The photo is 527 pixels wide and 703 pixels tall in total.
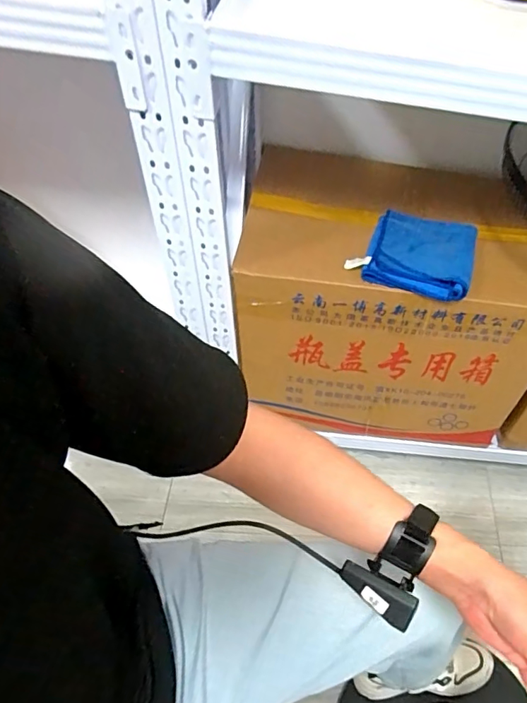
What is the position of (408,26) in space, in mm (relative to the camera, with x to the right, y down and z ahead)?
(246, -510, 820)

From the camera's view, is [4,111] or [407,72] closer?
[407,72]

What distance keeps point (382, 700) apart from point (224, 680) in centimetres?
56.2

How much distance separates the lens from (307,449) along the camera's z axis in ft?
1.29

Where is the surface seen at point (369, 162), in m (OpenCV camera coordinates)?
(0.248, -0.398, 1.090)

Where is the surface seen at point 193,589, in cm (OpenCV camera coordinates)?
(-6.6, 25.1, 50.1)

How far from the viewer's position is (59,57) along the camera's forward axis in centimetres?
63.6

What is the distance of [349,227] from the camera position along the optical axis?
89.5cm

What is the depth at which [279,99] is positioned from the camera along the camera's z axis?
1.06 metres

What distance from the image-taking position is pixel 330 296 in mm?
814

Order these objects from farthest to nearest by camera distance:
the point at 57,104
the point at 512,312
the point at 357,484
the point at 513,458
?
1. the point at 513,458
2. the point at 512,312
3. the point at 57,104
4. the point at 357,484

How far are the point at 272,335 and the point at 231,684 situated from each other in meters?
0.57

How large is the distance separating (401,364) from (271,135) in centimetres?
59.4

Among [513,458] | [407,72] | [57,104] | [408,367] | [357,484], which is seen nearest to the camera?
[357,484]

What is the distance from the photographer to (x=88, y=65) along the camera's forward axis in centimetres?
63.3

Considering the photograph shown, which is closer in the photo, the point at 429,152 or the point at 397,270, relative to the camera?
the point at 397,270

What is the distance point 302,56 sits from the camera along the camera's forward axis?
565 mm

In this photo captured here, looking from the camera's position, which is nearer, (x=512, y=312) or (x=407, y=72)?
(x=407, y=72)

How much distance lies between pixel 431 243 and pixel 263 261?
287 millimetres

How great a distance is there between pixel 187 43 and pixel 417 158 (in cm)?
60.0

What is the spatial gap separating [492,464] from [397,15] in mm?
1001

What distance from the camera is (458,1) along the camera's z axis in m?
0.74

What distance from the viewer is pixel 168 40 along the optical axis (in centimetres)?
59.8
